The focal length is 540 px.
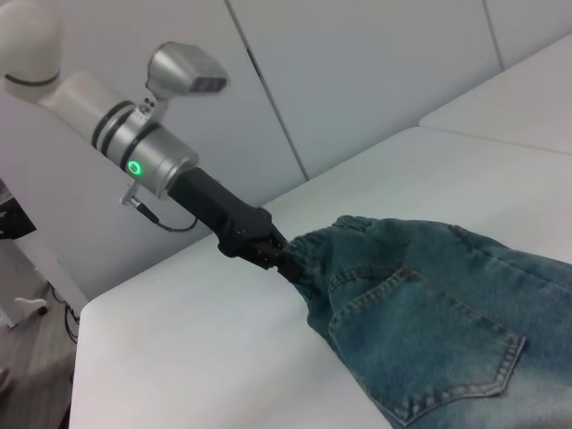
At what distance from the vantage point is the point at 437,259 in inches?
19.55

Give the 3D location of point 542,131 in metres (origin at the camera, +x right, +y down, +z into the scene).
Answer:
(0.305, -0.102, 0.665)

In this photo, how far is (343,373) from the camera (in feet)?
1.433

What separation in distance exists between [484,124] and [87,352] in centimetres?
60.6

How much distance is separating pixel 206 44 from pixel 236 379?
0.462 metres

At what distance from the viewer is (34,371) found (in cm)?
249.8

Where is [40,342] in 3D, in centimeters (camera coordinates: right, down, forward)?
(-126.9, 64.1, 276.2)

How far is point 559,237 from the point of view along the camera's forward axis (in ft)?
1.552

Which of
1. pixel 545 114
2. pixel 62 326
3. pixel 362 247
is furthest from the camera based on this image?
pixel 62 326

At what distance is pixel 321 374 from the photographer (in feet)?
1.467

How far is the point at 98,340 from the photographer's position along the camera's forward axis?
68.4cm

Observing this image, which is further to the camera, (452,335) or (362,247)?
(362,247)

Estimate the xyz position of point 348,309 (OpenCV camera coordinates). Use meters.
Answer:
(0.050, 0.083, 0.480)

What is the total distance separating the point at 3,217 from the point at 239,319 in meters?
1.225

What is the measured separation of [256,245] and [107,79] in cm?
36.4

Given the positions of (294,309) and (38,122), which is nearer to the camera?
(294,309)

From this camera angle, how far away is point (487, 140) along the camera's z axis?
0.715 meters

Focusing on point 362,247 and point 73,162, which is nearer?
point 362,247

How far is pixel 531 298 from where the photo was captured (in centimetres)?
41.4

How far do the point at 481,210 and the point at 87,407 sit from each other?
455 mm

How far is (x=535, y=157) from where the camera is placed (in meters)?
0.616

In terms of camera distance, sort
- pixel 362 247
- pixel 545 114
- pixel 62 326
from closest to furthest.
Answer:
pixel 362 247 < pixel 545 114 < pixel 62 326

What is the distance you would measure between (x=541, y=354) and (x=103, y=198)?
0.621 meters
